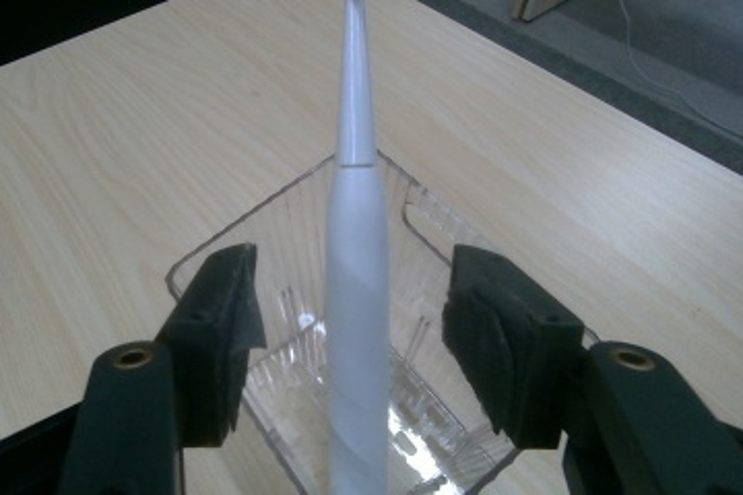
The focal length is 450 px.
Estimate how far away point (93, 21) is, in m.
0.47
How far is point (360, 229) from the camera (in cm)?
15.1
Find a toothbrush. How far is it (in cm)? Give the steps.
Pixel: (358, 335)
Edges: (327, 247), (386, 247)
Size in pixels = 386 - 327 = 59 px
Actual size ~ 2.0 cm
Depth = focal length * actual size / size in pixels = 450 * 2.0 / 59 = 15.3 cm
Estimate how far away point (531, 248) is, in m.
0.27
